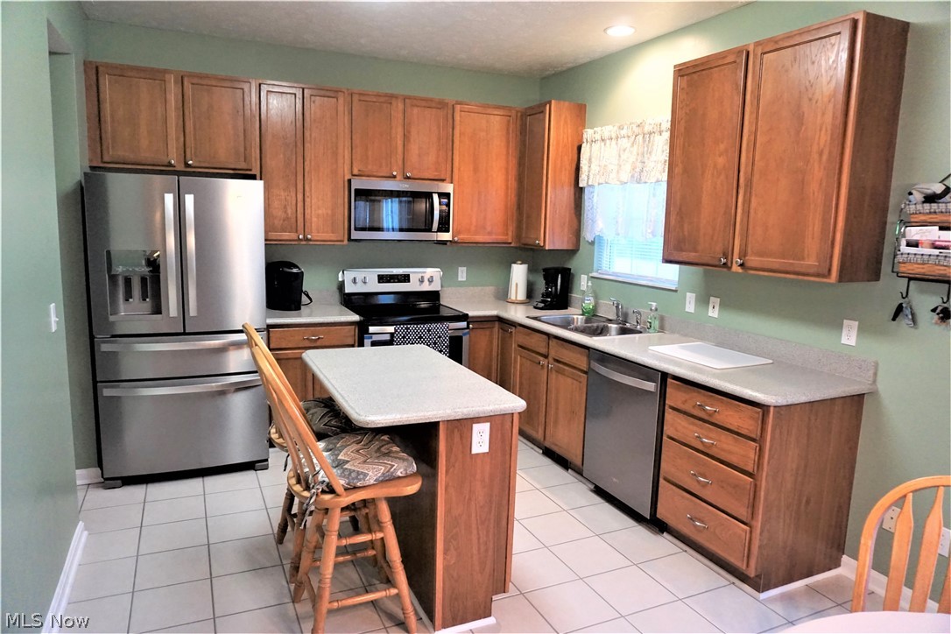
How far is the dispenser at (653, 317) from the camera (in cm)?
392.1
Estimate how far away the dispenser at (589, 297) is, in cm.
456.9
